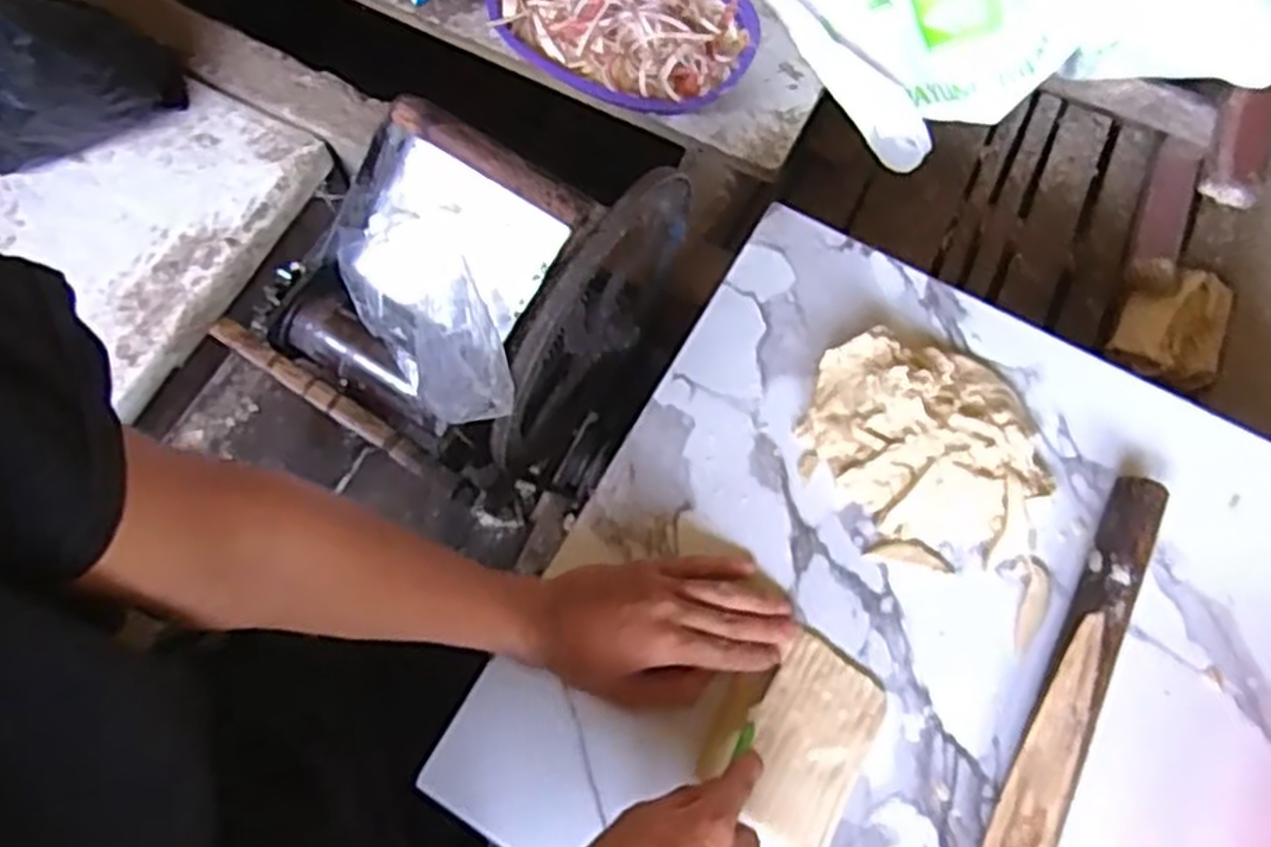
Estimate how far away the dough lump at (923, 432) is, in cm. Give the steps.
Endpoints: (798, 456), (1045, 458)
Physical size ~ 17.4 cm
Size in pixels = sqrt((1045 - 798)**2 + (458 - 456)**2) = 247 px
Focal length ~ 920 px
Depth = focal length * physical size / size in pixels = 920 * 17.4 / 247 = 64.8 cm
